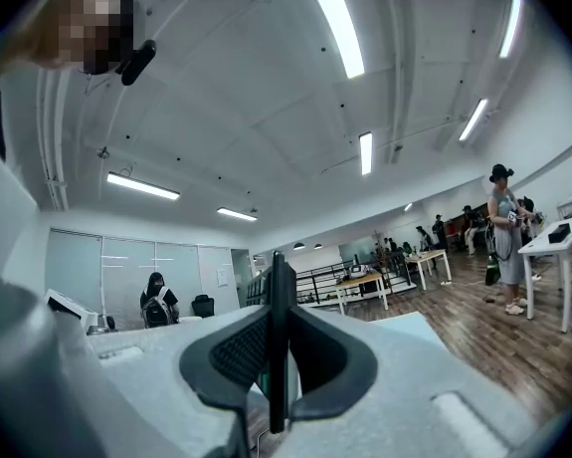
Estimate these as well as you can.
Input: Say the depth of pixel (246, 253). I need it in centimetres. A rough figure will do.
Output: approx. 515 centimetres
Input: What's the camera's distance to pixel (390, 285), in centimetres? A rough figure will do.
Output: approx. 288 centimetres
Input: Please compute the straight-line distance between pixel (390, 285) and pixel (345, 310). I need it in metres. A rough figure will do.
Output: approx. 1.20 metres
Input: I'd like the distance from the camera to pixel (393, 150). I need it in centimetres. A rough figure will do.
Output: approx. 307 centimetres
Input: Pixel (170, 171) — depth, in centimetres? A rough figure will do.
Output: approx. 253 centimetres
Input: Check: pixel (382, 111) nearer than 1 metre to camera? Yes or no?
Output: no
